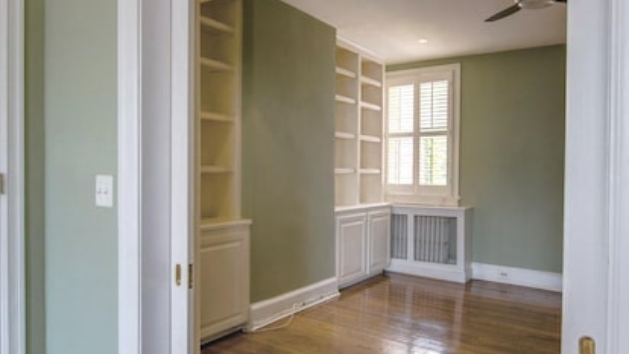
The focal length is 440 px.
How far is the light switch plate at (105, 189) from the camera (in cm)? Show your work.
Edges: (104, 174), (104, 207)
Actual span ≈ 13.8 cm
Span in the image = 207 - 174 = 33 px
Distance from the camera = focal length * actual span / span in the image = 440 * 13.8 / 33 = 184.0 cm
